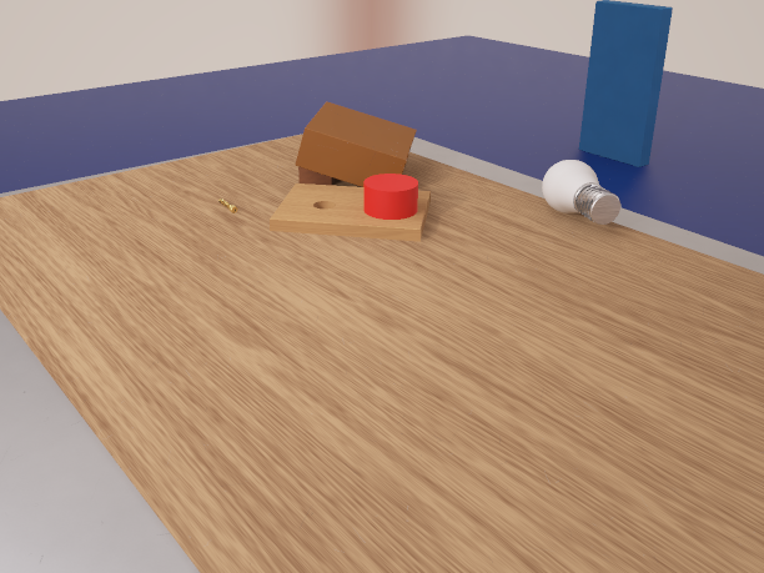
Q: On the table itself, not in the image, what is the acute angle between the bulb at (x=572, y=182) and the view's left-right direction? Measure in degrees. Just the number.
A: 73
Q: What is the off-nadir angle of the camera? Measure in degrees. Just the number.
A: 63
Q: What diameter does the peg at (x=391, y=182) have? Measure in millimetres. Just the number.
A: 43
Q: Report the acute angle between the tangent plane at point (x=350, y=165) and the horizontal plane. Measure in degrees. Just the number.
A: 90
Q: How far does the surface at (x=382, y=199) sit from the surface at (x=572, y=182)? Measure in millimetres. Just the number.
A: 150
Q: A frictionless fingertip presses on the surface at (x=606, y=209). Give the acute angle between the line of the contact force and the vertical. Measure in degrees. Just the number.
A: 90
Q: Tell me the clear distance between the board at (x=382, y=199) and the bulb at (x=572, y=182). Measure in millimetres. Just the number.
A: 91
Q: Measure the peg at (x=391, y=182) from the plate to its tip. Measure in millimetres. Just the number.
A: 23
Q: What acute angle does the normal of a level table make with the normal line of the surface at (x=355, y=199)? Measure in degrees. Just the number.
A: 0
